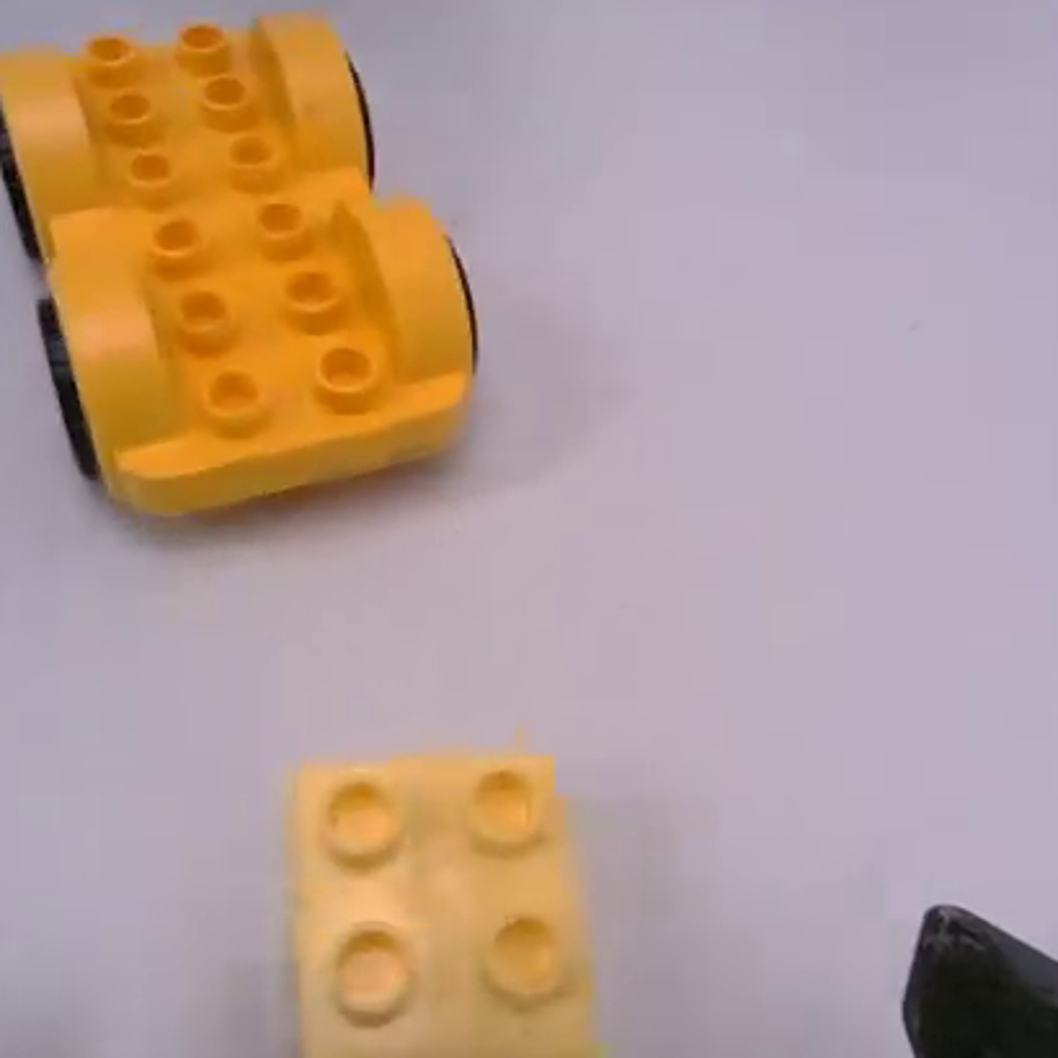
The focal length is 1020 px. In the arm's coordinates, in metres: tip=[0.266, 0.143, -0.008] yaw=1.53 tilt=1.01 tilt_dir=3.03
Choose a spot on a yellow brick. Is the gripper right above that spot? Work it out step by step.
Yellow brick: at (445, 979)
Spot straight below the gripper: (432, 989)
Error right in the image ≈ 0.002 m
Error up in the image ≈ 0.001 m
Image right, in the arm's axes = (cos(yaw), sin(yaw)) = (cos(1.53), sin(1.53)) = (0.041, 0.999)
Image up, in the arm's axes = (-sin(yaw), cos(yaw)) = (-0.999, 0.041)
Move = error right · image right + error up · image up = 0.002 · (0.041, 0.999) + 0.001 · (-0.999, 0.041) = (-0.001, 0.002) m
New position = tip + move = (0.266, 0.143) + (-0.001, 0.002) = (0.265, 0.145) m
Length of the move = √((-0.001)² + 0.002²) = 0.002 m
Lined up (within 0.02 m)? 0.002 < 0.02, so yes
